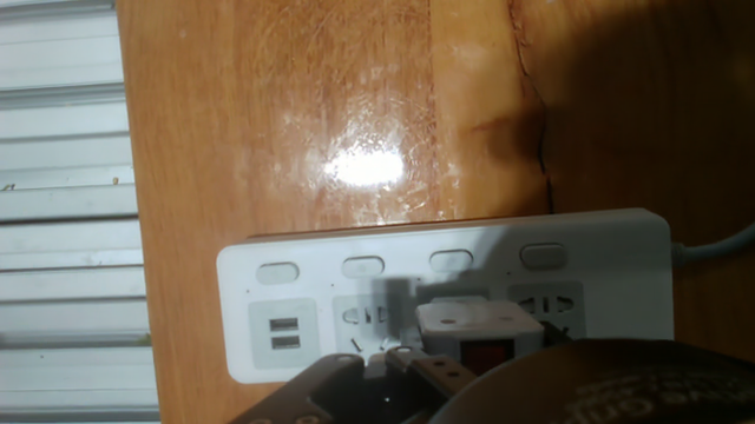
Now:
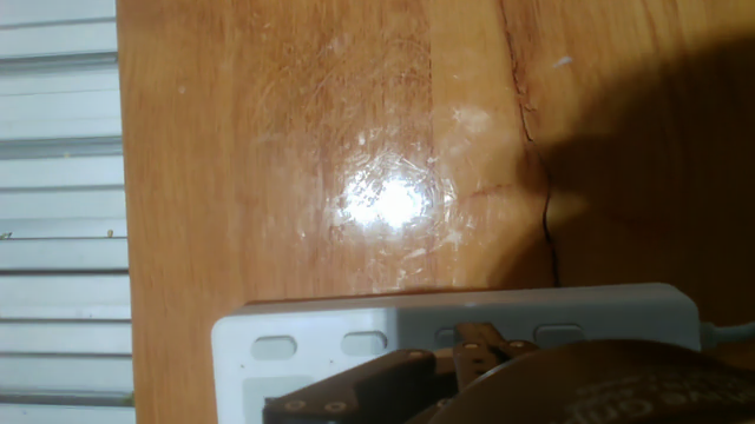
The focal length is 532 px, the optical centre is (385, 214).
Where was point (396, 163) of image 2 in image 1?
[398, 101]
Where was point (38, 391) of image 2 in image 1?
[52, 337]
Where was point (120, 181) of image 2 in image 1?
[125, 128]
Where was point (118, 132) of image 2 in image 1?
[120, 78]
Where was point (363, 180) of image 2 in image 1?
[366, 119]
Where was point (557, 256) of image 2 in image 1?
[552, 185]
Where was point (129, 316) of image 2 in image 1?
[140, 259]
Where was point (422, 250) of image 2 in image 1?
[425, 184]
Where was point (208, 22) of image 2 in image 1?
out of view
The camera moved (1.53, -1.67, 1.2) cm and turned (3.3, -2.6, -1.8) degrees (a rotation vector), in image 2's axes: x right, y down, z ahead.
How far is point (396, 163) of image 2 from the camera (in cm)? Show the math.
Same point in image 1: (398, 101)
Lens distortion: small
Corrected for the turn = (398, 101) rotated by (-3.3, 2.6, 1.8) degrees = (425, 133)
Disparity in y = 133 - 163 = -30 px
Pixels from centre = 133 - 214 = -81 px
Depth = (focal length * move down - pixels from centre * move ahead) / disparity = (532 * (-1.67) - (-81) * 1.2) / (-30) = (-888.44 - (-97.2)) / (-30) = -791.24 / (-30) = 26.4 cm
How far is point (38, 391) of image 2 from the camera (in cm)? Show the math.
Same point in image 1: (52, 337)
Lens distortion: small
Corrected for the turn = (52, 337) rotated by (-3.3, 2.6, 1.8) degrees = (76, 356)
Disparity in x = 76 - 38 = 38 px
Pixels from centre = 76 - 385 = -309 px
Depth = (focal length * move right - pixels from centre * move ahead) / disparity = (532 * 1.53 - (-309) * 1.2) / 38 = (813.96 - (-370.8)) / 38 = 1184.76 / 38 = 31.2 cm
